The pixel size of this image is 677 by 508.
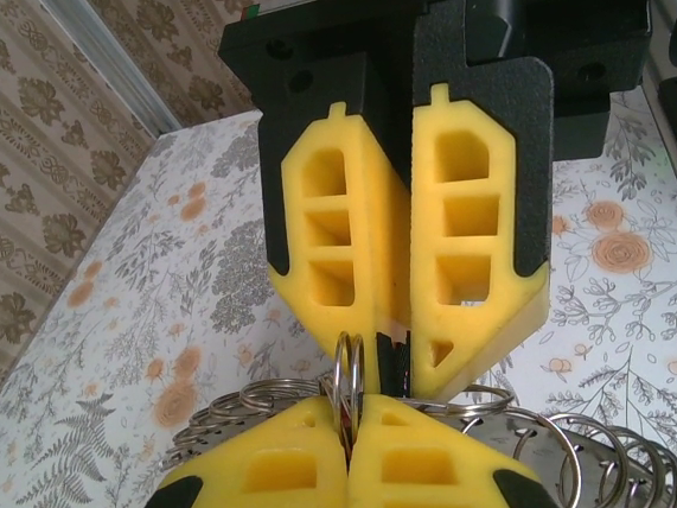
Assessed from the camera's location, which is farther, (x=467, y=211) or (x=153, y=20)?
(x=153, y=20)

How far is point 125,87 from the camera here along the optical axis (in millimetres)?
789

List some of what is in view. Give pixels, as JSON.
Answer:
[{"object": "keyring", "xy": [355, 385]}]

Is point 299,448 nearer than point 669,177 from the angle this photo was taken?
Yes

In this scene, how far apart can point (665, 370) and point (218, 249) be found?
440 mm

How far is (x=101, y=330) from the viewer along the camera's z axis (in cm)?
53.6

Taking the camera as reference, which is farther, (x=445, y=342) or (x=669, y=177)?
(x=669, y=177)

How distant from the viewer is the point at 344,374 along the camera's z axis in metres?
0.09

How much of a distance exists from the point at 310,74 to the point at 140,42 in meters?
0.77

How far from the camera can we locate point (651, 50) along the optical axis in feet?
1.52

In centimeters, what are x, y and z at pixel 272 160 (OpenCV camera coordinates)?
(-1.5, -2.2, 10.8)

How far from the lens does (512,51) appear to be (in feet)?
0.29

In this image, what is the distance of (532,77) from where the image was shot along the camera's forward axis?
0.08 meters

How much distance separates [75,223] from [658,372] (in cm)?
73.4

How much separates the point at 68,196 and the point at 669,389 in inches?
29.65

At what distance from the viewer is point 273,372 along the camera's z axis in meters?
0.41

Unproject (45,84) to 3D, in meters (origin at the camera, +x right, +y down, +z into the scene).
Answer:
(-0.432, -0.249, 0.673)

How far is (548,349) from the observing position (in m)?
0.33
